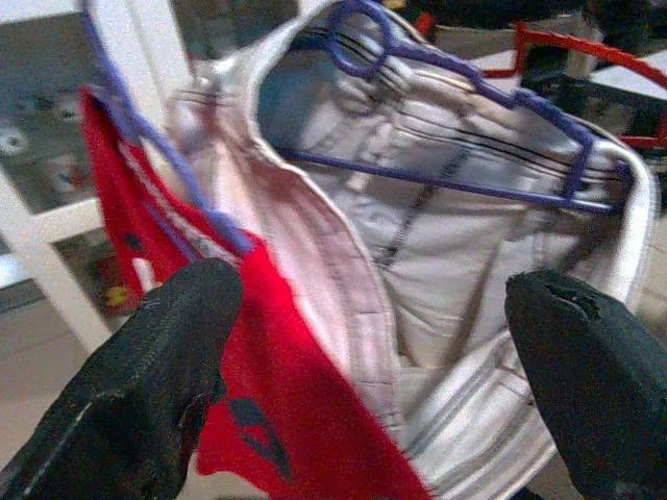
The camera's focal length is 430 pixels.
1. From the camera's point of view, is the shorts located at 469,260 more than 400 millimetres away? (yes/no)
No.
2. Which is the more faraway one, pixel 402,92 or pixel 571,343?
Pixel 402,92.
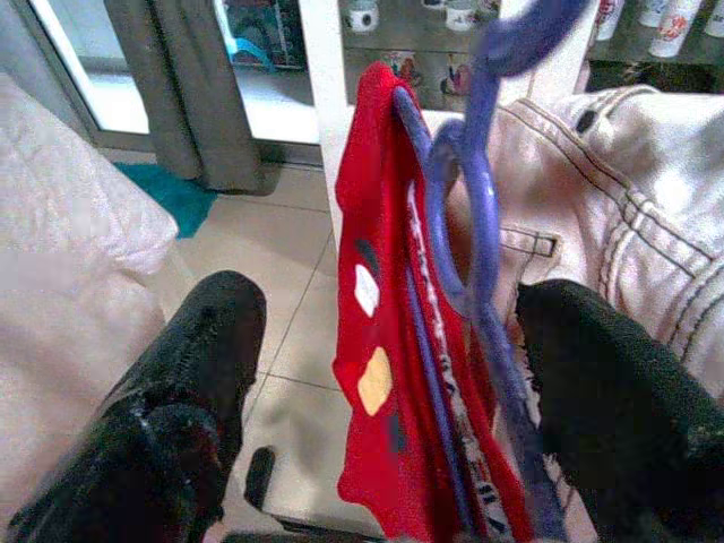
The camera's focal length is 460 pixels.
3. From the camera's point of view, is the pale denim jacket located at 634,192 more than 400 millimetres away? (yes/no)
No.
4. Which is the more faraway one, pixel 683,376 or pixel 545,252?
Pixel 545,252.
